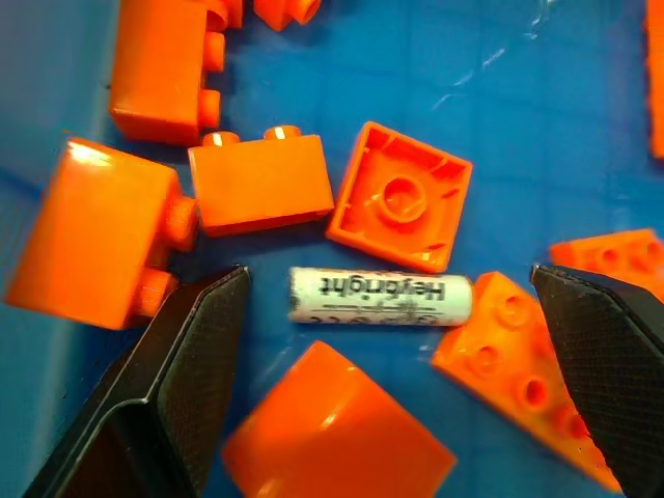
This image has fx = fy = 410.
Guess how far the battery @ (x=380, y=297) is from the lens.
9.9 centimeters
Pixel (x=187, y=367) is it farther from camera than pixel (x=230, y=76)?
no
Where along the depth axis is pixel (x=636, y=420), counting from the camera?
6.6 centimeters
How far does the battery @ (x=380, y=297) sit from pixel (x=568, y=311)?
4.0 centimeters
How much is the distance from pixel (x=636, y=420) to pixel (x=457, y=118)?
9.3 centimeters
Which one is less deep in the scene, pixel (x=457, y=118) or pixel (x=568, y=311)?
pixel (x=568, y=311)
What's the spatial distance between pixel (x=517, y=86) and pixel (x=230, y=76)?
9.5 centimeters
